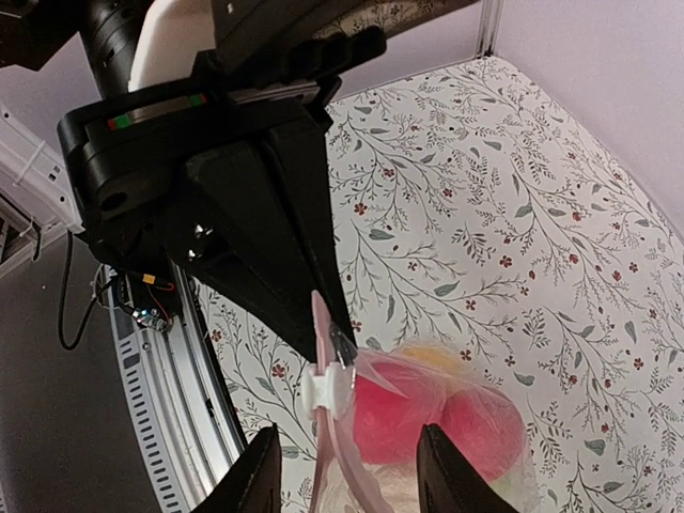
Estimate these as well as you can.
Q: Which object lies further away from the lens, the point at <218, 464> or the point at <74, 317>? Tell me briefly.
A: It's the point at <74, 317>.
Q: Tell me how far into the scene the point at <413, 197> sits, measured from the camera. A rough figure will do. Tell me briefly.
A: About 50 cm.
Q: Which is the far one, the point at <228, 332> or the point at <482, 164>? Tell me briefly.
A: The point at <482, 164> lies farther out.
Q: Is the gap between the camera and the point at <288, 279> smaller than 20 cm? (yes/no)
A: Yes
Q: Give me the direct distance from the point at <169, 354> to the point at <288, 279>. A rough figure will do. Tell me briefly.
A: It's about 39 cm.
